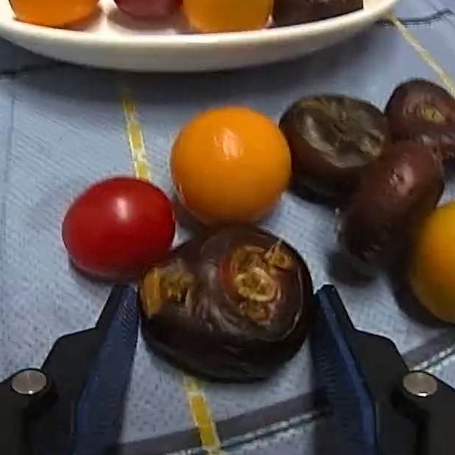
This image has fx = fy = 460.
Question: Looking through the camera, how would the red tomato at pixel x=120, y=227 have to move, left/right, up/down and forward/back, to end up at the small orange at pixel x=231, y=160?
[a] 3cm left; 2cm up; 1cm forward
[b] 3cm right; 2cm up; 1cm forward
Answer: b

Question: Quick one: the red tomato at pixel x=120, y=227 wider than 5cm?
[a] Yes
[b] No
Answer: b

